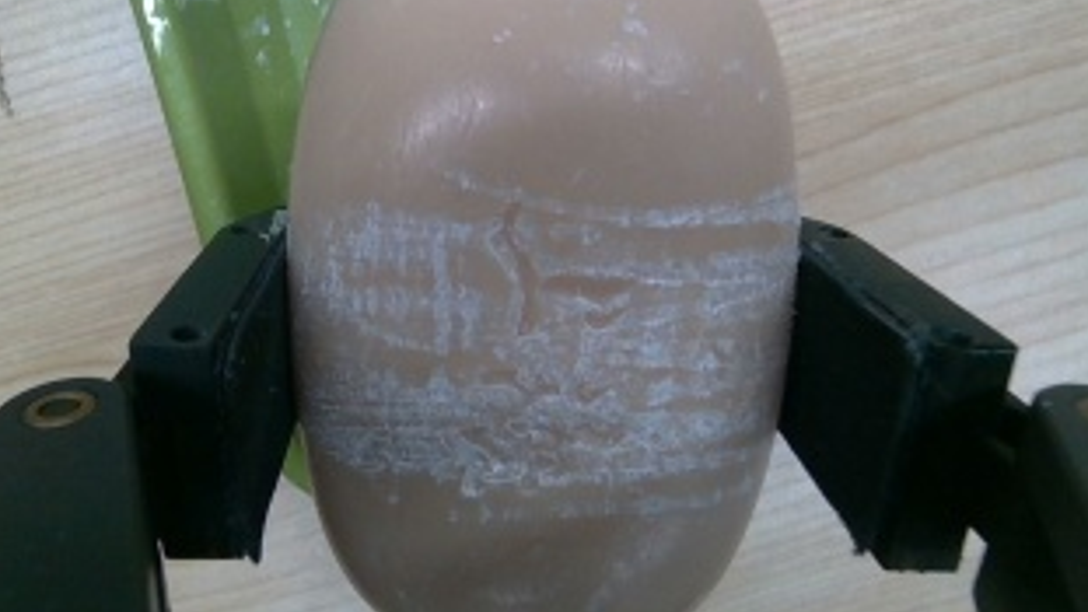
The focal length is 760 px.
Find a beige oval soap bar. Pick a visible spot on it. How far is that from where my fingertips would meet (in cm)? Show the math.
Where the fingertips would meet: pixel (519, 265), depth ≈ 11.2 cm
Beige oval soap bar: pixel (540, 250), depth ≈ 7.2 cm
Forward = object depth − fingertip depth = 7.2 − 11.2 = -4.0 cm
Right of the fingertips ≈ -0.1 cm
Down from the fingertips ≈ -0.2 cm
Distance = √(forward² + right² + down²) = √((-4.0)² + (-0.1)² + (-0.2)²) = 4.0 cm
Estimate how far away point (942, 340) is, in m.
0.068
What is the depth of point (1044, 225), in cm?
15.1
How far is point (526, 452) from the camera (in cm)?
7.7
